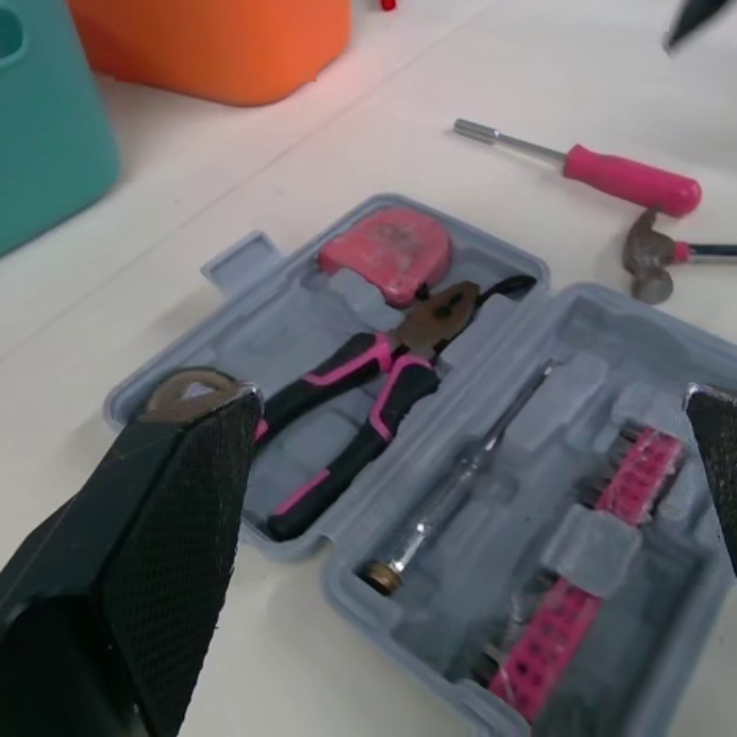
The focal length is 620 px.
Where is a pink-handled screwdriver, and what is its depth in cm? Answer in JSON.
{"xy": [666, 192], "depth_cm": 37.1}
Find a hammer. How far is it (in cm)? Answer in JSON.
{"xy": [649, 249], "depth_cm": 34.2}
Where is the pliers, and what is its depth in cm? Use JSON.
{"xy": [405, 351], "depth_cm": 28.8}
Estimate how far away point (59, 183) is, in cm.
36.3
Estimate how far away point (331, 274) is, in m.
0.326
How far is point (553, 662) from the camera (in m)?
0.200
